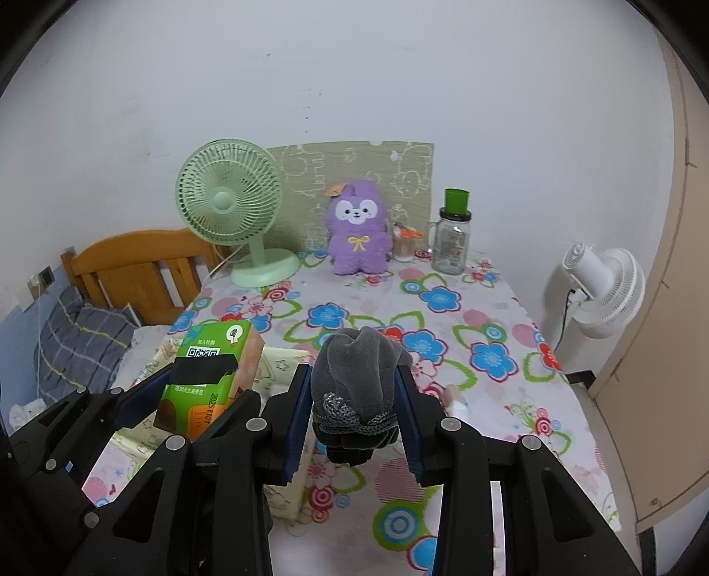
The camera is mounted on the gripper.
> Rejecting the object shown lower in the frame, which of the dark grey drawstring pouch located at x=355, y=364 or the purple plush toy located at x=355, y=219 would be chosen?
(A) the purple plush toy
(B) the dark grey drawstring pouch
(A) the purple plush toy
> If the two objects were slid sideways until they lined up along the camera's line of sight, which would block the other from view, the purple plush toy located at x=355, y=219 or the dark grey drawstring pouch located at x=355, y=364?
(A) the purple plush toy
(B) the dark grey drawstring pouch
(B) the dark grey drawstring pouch
> Sweeping a ruler's edge bottom-to-top across the picture, which object does it meet first, the purple plush toy located at x=355, y=219 or the dark grey drawstring pouch located at x=355, y=364?
(A) the dark grey drawstring pouch
(B) the purple plush toy
(A) the dark grey drawstring pouch
